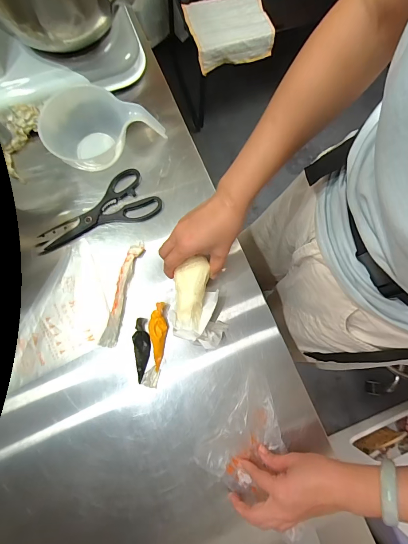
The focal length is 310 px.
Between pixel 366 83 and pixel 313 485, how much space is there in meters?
0.439

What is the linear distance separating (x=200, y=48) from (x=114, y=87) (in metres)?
0.765

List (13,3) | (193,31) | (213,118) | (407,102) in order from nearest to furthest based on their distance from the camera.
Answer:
(407,102) < (13,3) < (193,31) < (213,118)

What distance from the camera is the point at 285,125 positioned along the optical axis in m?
0.317

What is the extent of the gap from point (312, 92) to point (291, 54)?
3.968ft

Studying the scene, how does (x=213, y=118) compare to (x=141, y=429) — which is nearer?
(x=141, y=429)

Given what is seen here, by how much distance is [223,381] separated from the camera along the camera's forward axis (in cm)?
45.2

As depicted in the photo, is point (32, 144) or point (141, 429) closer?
point (141, 429)

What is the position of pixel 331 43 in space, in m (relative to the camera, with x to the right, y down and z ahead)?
(0.117, -0.210, 0.284)

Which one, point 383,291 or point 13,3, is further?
point 13,3

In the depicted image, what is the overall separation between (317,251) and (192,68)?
1.622 meters

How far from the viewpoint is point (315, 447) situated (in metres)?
0.446

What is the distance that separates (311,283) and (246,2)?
1272 millimetres

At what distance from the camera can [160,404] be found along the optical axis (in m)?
0.446

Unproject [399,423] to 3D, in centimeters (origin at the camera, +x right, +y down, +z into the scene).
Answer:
(73.0, 56.3, 115.6)

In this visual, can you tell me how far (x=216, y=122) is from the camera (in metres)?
1.527

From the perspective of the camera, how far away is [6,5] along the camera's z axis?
40.1 centimetres

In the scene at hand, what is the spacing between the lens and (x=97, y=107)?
0.495 meters

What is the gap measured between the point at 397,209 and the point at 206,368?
32.5 cm

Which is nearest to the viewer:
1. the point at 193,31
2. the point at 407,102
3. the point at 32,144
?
the point at 407,102

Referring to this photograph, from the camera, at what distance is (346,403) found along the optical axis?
4.116ft

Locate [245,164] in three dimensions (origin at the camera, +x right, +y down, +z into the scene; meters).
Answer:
(0.046, -0.119, 0.343)

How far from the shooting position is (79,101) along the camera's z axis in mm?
481
